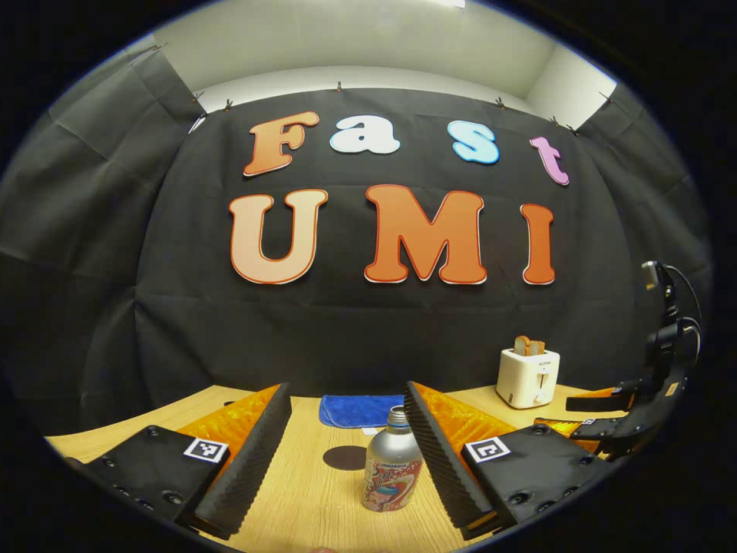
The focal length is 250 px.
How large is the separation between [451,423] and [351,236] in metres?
0.63

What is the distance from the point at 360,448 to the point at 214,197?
92.3cm

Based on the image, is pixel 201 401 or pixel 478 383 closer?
pixel 201 401

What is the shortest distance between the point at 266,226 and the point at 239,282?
0.673ft

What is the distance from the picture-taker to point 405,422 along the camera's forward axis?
0.667 feet

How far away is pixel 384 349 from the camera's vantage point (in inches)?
25.67

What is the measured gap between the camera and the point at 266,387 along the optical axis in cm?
62.7

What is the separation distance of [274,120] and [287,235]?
620mm

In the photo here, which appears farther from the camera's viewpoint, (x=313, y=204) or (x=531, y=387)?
(x=313, y=204)

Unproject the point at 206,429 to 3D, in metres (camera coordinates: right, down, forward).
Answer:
(-0.069, 0.077, 0.070)

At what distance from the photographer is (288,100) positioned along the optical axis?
0.79 m

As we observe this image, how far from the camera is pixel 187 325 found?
60.5 centimetres

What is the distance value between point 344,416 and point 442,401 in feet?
1.64

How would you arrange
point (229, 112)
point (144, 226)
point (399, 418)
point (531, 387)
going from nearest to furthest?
point (399, 418) < point (531, 387) < point (144, 226) < point (229, 112)

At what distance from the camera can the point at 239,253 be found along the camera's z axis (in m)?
0.66

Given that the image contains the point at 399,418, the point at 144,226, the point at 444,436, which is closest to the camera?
the point at 444,436

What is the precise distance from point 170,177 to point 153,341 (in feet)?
2.29

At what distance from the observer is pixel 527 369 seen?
0.47m

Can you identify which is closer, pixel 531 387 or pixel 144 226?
pixel 531 387

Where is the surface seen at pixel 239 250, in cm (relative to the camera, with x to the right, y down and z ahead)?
(-38.2, -9.2, 65.8)

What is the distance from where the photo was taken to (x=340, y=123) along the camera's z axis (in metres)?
0.76

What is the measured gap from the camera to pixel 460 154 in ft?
2.44

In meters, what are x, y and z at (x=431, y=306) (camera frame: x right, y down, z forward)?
(0.176, 0.093, 0.666)
